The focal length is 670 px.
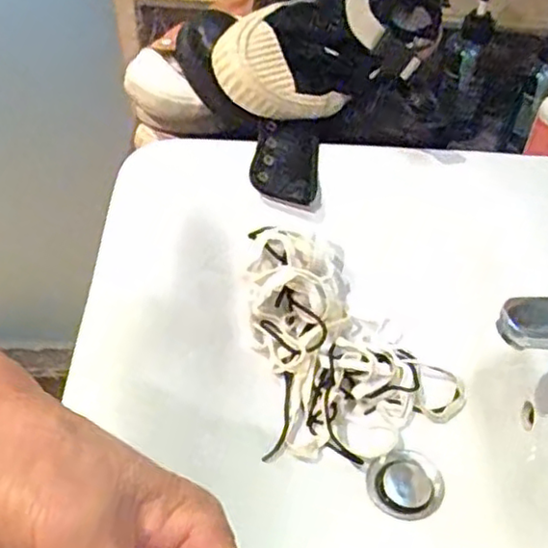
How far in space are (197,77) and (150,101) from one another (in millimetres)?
51

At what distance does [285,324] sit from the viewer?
56.1 centimetres

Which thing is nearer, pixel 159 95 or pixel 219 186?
pixel 219 186

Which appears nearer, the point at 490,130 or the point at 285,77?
the point at 285,77

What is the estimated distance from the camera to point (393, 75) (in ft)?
1.915

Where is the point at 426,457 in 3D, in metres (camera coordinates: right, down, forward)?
(0.121, 0.147, 0.511)

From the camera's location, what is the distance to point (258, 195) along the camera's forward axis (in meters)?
0.574

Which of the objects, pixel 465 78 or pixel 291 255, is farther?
pixel 465 78

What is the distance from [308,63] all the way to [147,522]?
0.469 meters

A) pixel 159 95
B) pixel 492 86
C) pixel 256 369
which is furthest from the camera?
pixel 492 86

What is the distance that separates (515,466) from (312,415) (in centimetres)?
16.6

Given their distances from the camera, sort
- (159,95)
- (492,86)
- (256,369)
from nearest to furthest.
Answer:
(256,369), (159,95), (492,86)

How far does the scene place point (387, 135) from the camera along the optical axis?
599 millimetres

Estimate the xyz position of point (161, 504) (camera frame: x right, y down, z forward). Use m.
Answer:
(-0.034, 0.070, 0.199)

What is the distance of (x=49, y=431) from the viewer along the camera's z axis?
20.3 cm

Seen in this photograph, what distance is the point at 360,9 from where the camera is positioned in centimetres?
58.2

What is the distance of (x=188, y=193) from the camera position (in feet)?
1.889

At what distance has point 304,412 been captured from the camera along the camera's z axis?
0.526 meters

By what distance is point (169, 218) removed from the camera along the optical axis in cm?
57.2

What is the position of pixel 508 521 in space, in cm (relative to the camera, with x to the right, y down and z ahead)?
(17.1, 18.0, 45.6)

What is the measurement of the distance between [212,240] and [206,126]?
0.150 m

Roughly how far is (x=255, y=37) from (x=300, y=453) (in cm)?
32.9

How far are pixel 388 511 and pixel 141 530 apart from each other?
33.8 cm
